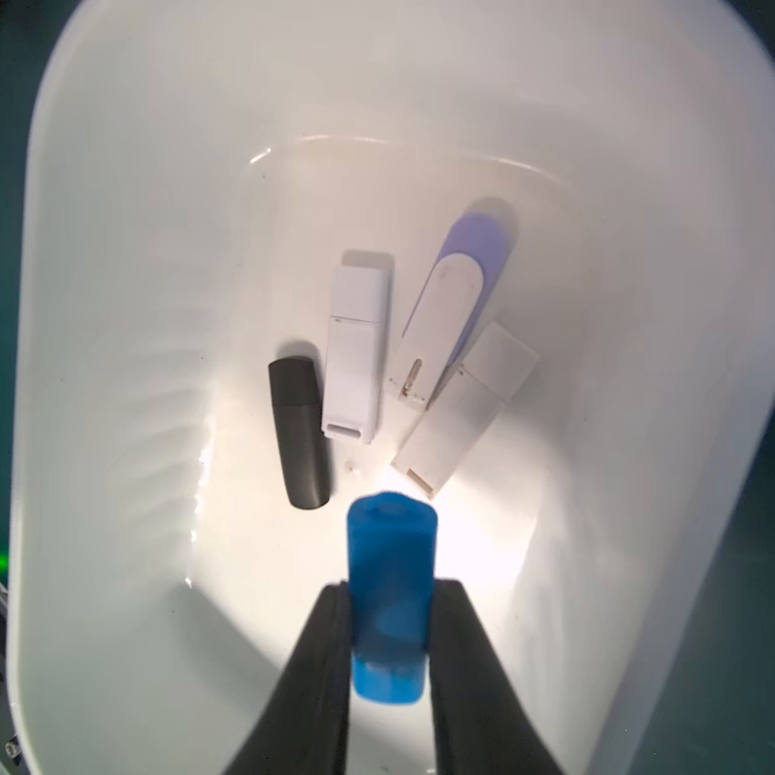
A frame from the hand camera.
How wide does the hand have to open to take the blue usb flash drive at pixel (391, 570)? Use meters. 0.015 meters
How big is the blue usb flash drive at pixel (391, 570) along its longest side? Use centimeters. 4.1 centimeters
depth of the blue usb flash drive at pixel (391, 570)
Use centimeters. 8.3 centimeters
